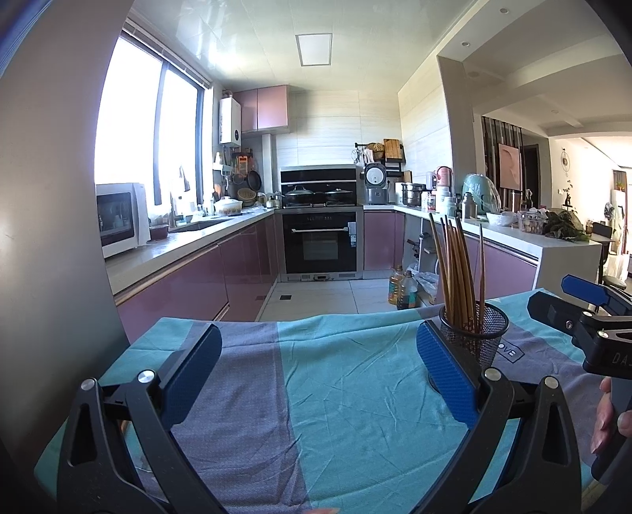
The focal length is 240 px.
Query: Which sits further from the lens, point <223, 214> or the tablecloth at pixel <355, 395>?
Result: point <223, 214>
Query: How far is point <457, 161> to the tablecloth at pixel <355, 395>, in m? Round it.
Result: 1.9 meters
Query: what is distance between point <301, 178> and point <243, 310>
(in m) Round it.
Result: 1.7 meters
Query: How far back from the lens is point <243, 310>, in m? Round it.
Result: 1.4 meters
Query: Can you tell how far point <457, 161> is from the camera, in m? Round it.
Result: 1.6 meters
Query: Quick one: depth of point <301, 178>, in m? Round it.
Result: 2.6 meters
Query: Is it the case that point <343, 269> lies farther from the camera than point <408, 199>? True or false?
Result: true
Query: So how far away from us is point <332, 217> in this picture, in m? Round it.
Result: 2.3 meters
